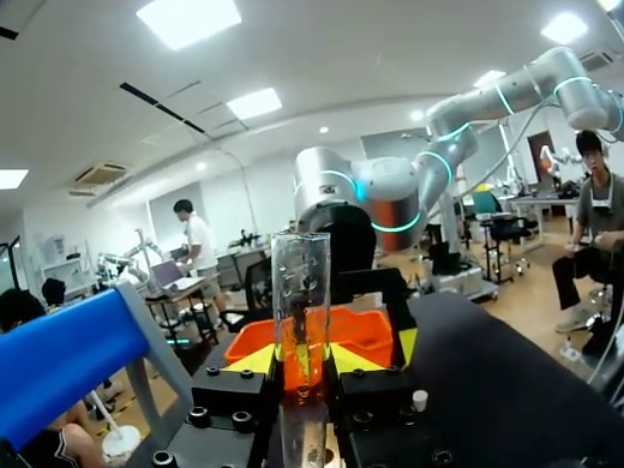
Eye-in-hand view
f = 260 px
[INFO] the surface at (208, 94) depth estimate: 2.3 m
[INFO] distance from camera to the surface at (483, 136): 4.8 m
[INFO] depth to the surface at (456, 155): 0.5 m
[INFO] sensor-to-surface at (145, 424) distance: 1.1 m
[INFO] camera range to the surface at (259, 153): 4.7 m
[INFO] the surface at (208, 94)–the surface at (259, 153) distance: 2.4 m
